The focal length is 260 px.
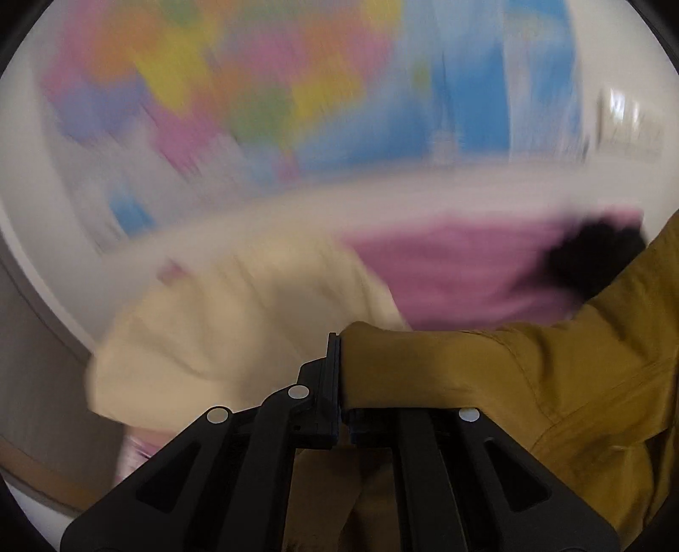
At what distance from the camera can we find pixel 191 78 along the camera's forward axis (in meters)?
0.21

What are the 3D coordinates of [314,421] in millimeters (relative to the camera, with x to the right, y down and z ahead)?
(-8, 45, 70)

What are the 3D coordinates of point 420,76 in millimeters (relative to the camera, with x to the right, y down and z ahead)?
(88, -214, 216)

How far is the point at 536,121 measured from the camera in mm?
226

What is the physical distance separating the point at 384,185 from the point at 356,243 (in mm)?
86

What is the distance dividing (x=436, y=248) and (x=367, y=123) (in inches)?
7.15

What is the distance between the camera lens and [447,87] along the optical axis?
22.1 cm

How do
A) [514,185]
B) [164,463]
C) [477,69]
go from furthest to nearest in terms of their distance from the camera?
[514,185] → [477,69] → [164,463]

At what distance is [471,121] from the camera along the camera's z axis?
9.70 inches

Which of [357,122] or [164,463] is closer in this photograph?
[164,463]

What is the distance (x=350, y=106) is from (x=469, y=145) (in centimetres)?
15.2

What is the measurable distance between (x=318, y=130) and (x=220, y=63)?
0.15m

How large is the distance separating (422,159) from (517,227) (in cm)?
17.4

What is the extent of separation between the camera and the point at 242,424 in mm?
67

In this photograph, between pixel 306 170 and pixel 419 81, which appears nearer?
pixel 419 81

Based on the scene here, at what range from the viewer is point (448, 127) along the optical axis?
0.26 m

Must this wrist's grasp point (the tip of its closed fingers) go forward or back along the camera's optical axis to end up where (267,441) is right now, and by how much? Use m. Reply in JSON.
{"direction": "back", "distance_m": 0.075}

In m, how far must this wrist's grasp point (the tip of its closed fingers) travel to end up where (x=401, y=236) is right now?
0.24

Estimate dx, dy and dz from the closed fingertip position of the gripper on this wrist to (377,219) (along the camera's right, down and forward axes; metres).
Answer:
(0.051, -0.106, 0.211)

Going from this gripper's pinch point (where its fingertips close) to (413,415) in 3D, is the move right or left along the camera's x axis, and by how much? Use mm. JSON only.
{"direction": "right", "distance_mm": 21}

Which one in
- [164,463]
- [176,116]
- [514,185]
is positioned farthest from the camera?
[514,185]

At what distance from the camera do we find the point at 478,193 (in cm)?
31.2

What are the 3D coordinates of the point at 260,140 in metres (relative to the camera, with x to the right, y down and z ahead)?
(-0.094, -0.158, 0.274)

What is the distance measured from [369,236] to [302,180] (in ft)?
0.37

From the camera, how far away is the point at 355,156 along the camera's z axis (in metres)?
0.29

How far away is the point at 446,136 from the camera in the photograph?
0.26 m
